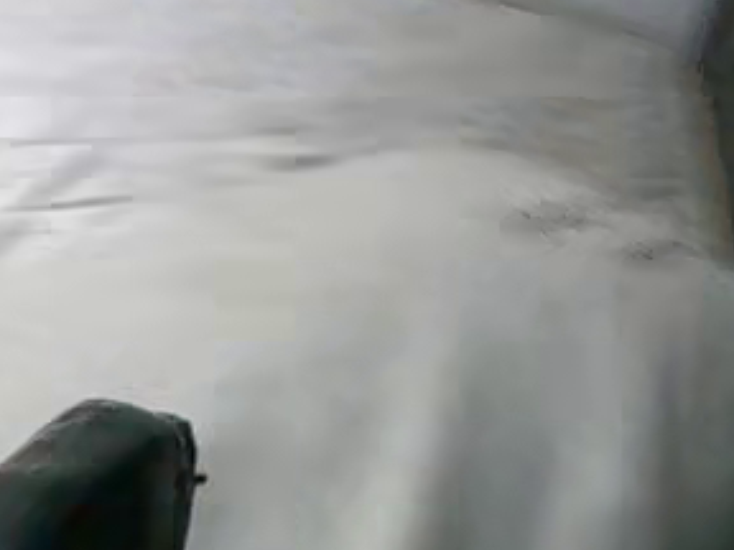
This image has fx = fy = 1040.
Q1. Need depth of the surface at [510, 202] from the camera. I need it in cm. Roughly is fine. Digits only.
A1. 45

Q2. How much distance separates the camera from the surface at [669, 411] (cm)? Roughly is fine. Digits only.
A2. 37

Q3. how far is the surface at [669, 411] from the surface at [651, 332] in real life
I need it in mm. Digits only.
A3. 39

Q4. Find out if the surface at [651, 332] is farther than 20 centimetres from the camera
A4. yes

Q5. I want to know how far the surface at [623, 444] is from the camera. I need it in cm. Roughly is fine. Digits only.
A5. 34

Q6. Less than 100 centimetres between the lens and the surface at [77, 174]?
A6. yes

